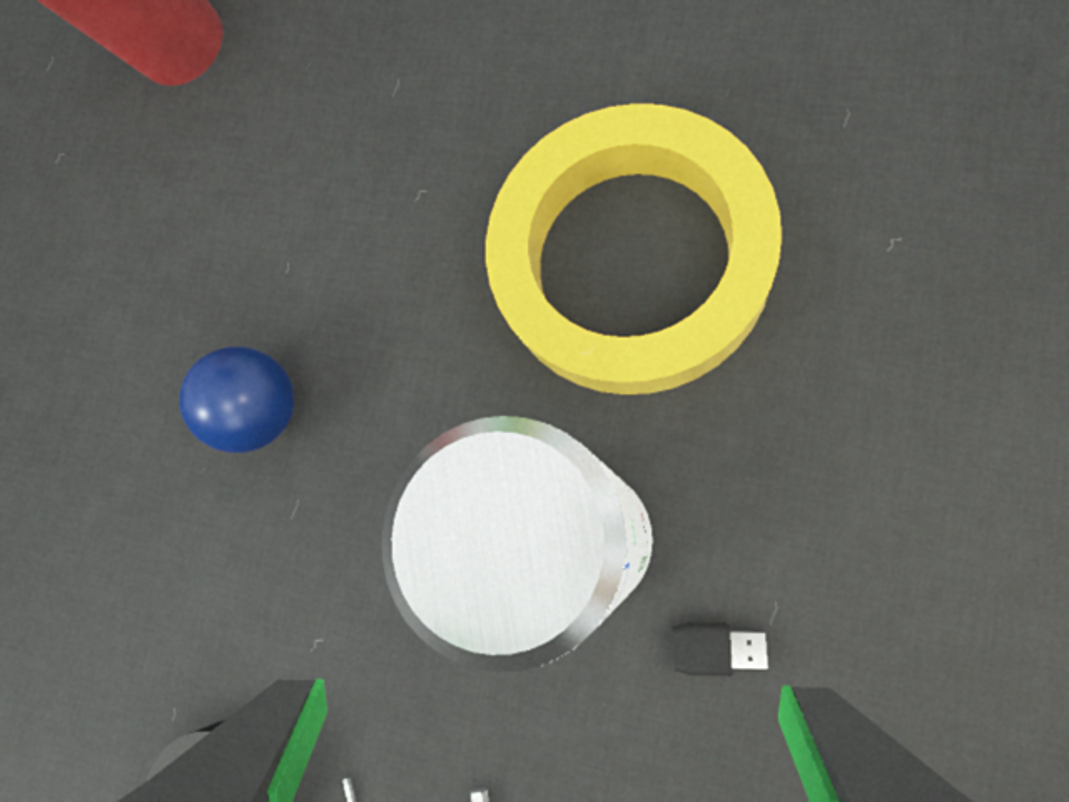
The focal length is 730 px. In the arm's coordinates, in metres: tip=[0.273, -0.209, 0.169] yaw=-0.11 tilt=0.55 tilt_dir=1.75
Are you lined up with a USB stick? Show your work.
USB stick: at (717, 649)
Where the gripper would land: (624, 608)
Offset right in the image ≈ 0.032 m
Offset up in the image ≈ -0.012 m
Image right, in the arm's axes = (cos(yaw), sin(yaw)) = (cos(-0.11), sin(-0.11)) = (0.994, -0.110)
Image up, in the arm's axes = (-sin(yaw), cos(yaw)) = (0.110, 0.994)
Move = offset right × image right + offset up × image up = 0.032 × (0.994, -0.110) + (-0.012) × (0.110, 0.994) = (0.030, -0.015) m
Target = tip + move = (0.273, -0.209) + (0.030, -0.015) = (0.303, -0.224) m
Length of the move = √(0.030² + (-0.015)²) = 0.034 m
Lined up (within 0.02 m)? 0.034 ≥ 0.02, so no
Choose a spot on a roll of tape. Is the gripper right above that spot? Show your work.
Roll of tape: at (612, 156)
Where the gripper would land: (624, 608)
Offset right in the image ≈ -0.002 m
Offset up in the image ≈ 0.173 m
Image right, in the arm's axes = (cos(yaw), sin(yaw)) = (cos(-0.11), sin(-0.11)) = (0.994, -0.110)
Image up, in the arm's axes = (-sin(yaw), cos(yaw)) = (0.110, 0.994)
Move = offset right × image right + offset up × image up = -0.002 × (0.994, -0.110) + 0.173 × (0.110, 0.994) = (0.017, 0.172) m
Target = tip + move = (0.273, -0.209) + (0.017, 0.172) = (0.290, -0.037) m
Length of the move = √(0.017² + 0.172²) = 0.173 m
Lined up (within 0.02 m)? 0.173 ≥ 0.02, so no
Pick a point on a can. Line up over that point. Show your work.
Can: at (510, 543)
Where the gripper would land: (624, 608)
Offset right in the image ≈ -0.013 m
Offset up in the image ≈ 0.025 m
Image right, in the arm's axes = (cos(yaw), sin(yaw)) = (cos(-0.11), sin(-0.11)) = (0.994, -0.110)
Image up, in the arm's axes = (-sin(yaw), cos(yaw)) = (0.110, 0.994)
Move = offset right × image right + offset up × image up = -0.013 × (0.994, -0.110) + 0.025 × (0.110, 0.994) = (-0.010, 0.026) m
Target = tip + move = (0.273, -0.209) + (-0.010, 0.026) = (0.263, -0.183) m
Length of the move = √((-0.010)² + 0.026²) = 0.028 m
Already lined up (within 0.02 m)? 0.028 ≥ 0.02, so no
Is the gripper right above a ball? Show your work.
Ball: at (236, 400)
Where the gripper would land: (624, 608)
Offset right in the image ≈ -0.142 m
Offset up in the image ≈ 0.075 m
Image right, in the arm's axes = (cos(yaw), sin(yaw)) = (cos(-0.11), sin(-0.11)) = (0.994, -0.110)
Image up, in the arm's axes = (-sin(yaw), cos(yaw)) = (0.110, 0.994)
Move = offset right × image right + offset up × image up = -0.142 × (0.994, -0.110) + 0.075 × (0.110, 0.994) = (-0.133, 0.090) m
Target = tip + move = (0.273, -0.209) + (-0.133, 0.090) = (0.140, -0.119) m
Length of the move = √((-0.133)² + 0.090²) = 0.161 m
Lined up (within 0.02 m)? 0.161 ≥ 0.02, so no
